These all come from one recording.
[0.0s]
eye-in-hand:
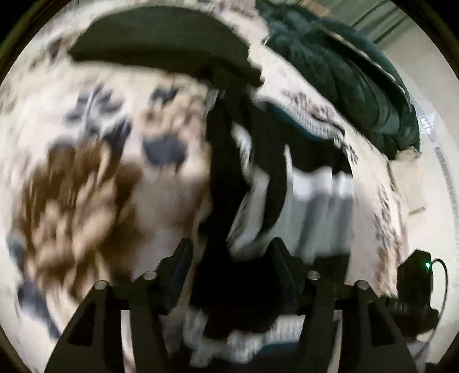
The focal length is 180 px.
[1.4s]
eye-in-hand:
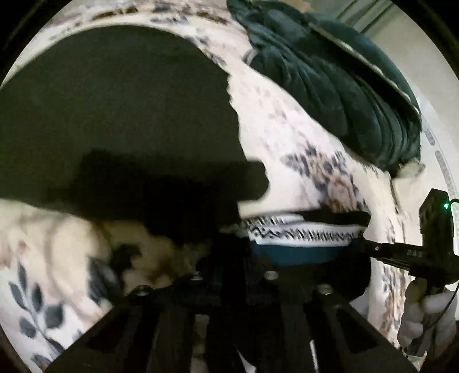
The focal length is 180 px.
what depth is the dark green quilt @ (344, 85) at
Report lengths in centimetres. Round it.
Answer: 26 cm
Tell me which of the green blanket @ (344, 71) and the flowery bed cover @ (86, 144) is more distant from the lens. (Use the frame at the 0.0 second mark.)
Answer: The green blanket
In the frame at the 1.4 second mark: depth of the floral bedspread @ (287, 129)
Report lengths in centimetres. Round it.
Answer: 26 cm
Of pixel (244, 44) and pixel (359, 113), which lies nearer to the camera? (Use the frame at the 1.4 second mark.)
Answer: Pixel (359, 113)
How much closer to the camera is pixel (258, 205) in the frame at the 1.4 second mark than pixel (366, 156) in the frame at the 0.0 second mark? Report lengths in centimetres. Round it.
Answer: 23 cm
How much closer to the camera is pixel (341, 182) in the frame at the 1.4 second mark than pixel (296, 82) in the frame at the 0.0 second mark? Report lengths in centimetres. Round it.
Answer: 7 cm
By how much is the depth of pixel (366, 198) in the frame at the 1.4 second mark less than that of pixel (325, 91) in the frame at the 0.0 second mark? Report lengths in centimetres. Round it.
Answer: 6 cm
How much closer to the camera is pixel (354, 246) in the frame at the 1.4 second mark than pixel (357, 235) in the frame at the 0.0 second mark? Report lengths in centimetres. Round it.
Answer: 10 cm
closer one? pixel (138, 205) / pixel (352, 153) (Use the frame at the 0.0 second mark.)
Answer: Pixel (138, 205)
